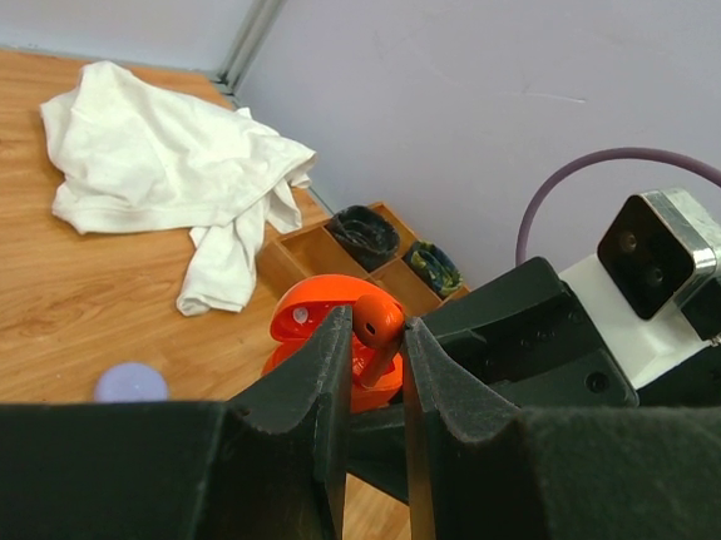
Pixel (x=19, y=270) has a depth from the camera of 0.387 m.
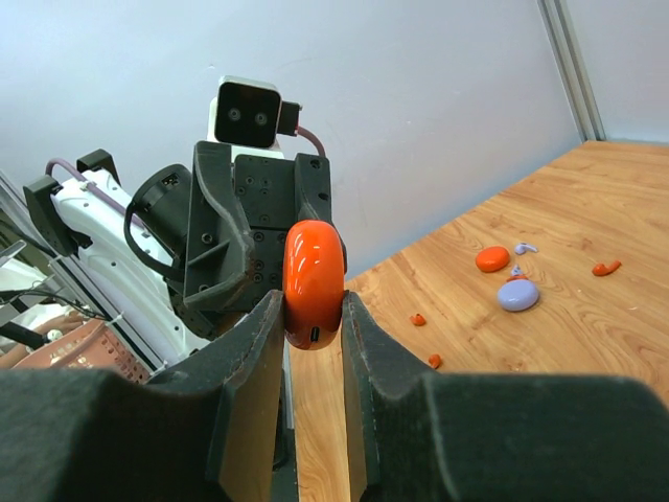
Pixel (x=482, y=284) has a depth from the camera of 0.588 m.
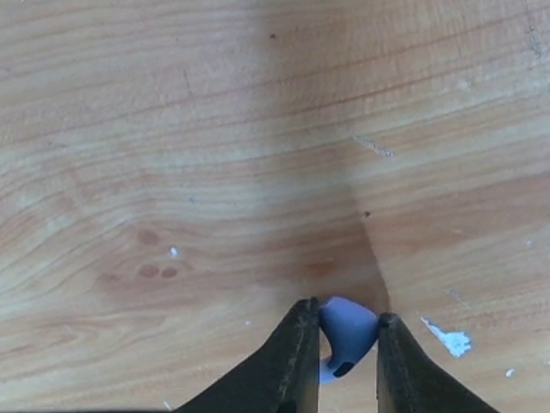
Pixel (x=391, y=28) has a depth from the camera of 0.111 m.
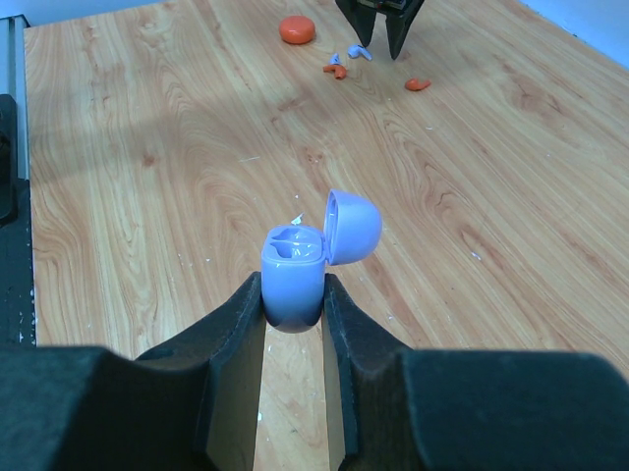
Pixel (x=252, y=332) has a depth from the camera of 0.101 m.
